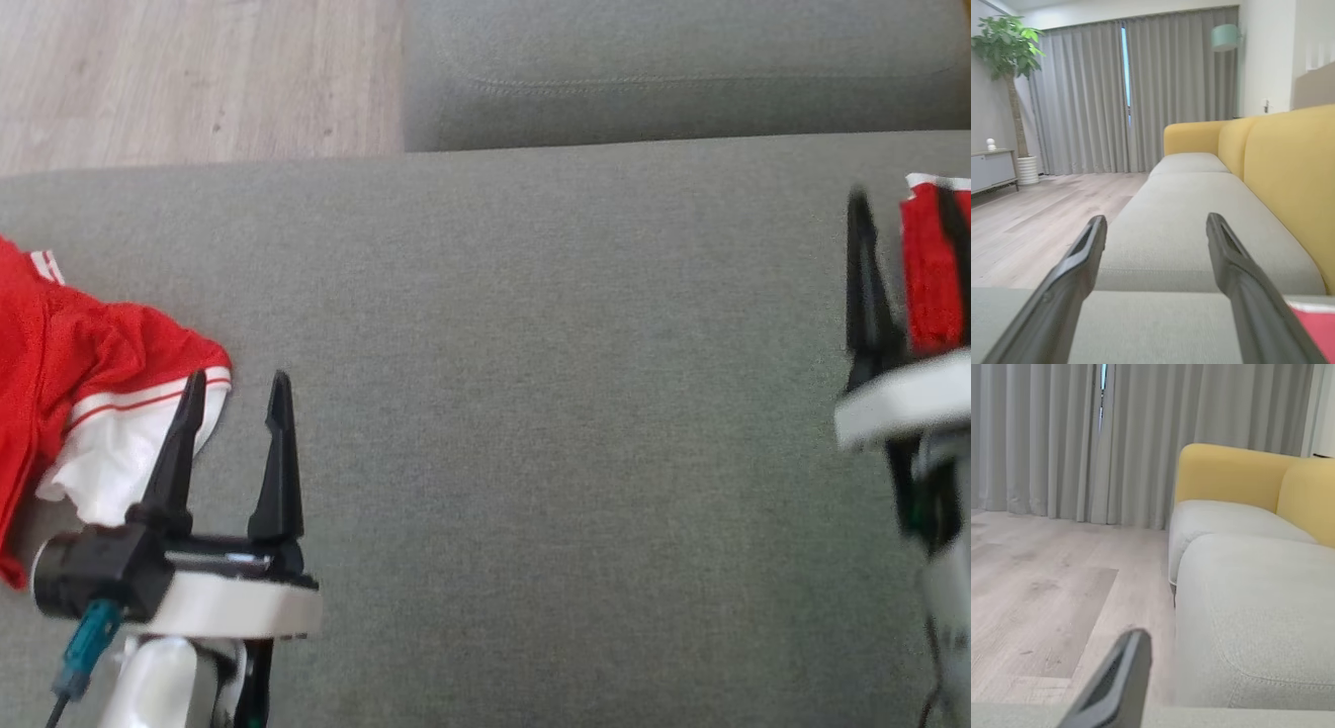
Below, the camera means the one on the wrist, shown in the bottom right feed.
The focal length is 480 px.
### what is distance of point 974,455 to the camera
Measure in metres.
3.70m

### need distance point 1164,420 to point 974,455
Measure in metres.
1.35m

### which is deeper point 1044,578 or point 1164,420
Point 1164,420

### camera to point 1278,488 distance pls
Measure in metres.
2.77m

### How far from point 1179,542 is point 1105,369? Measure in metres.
2.08m

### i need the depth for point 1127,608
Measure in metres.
1.86m

